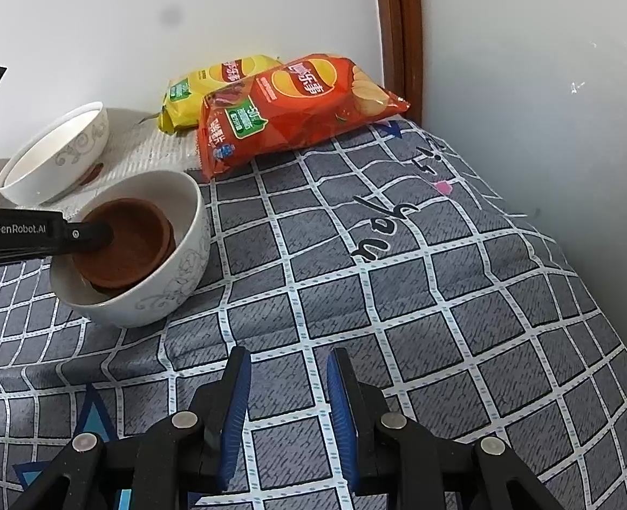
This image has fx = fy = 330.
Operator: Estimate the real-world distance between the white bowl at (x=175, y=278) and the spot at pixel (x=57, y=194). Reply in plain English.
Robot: Close to 31.0 centimetres.
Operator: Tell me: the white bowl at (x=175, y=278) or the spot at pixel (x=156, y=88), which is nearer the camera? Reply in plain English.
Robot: I'd say the white bowl at (x=175, y=278).
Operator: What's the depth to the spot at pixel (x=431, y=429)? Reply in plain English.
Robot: The depth is 14.6 centimetres.
